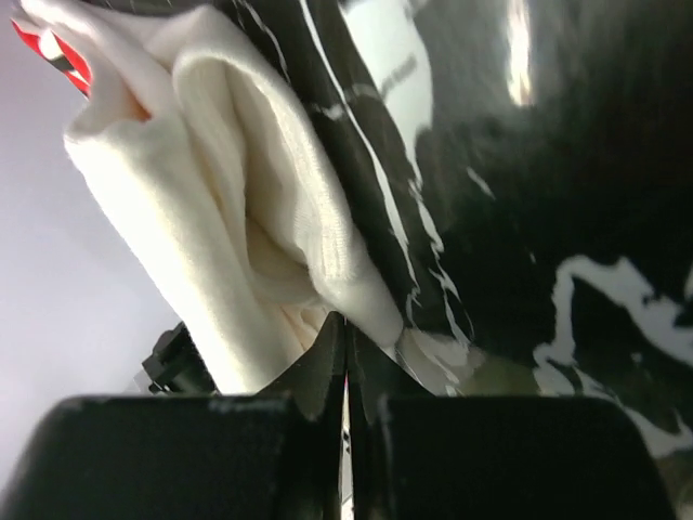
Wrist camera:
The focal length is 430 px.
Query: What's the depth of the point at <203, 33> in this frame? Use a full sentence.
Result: From the lens, the point at <203, 33> is about 3.3 inches away.
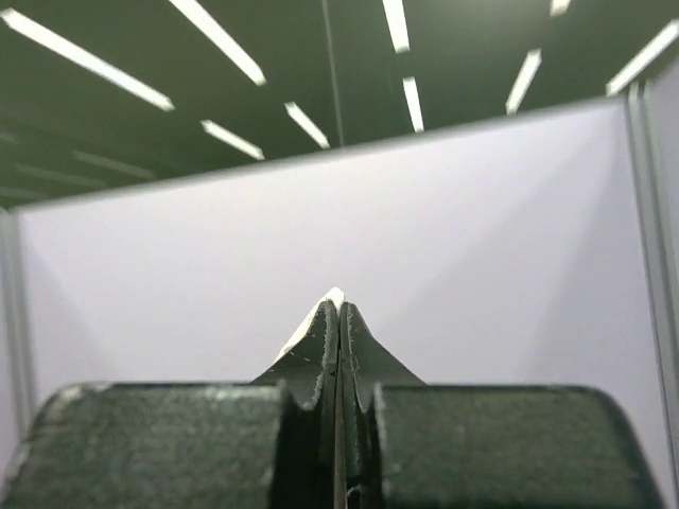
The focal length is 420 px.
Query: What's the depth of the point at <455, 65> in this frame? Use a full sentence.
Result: From the lens, the point at <455, 65> is about 94.3 inches away.
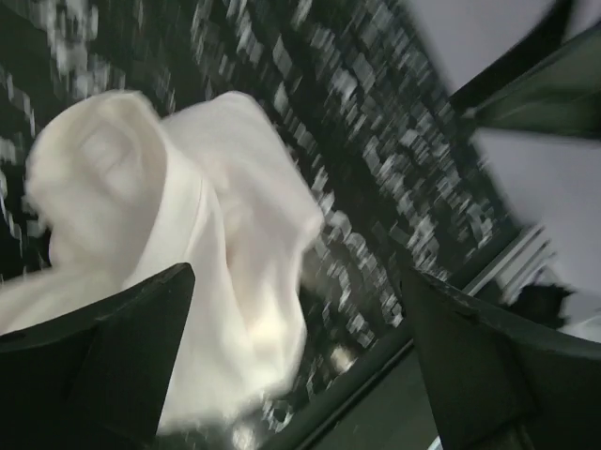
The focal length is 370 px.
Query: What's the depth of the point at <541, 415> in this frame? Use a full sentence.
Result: From the lens, the point at <541, 415> is about 2.6 inches away.
